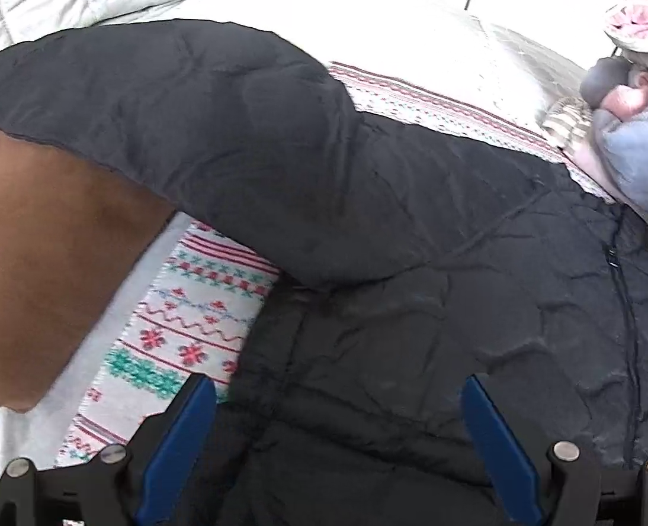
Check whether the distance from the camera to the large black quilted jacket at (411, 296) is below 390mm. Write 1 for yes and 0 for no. 1
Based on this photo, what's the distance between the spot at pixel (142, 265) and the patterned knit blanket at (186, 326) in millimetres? 64
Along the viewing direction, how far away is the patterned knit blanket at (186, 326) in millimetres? 229
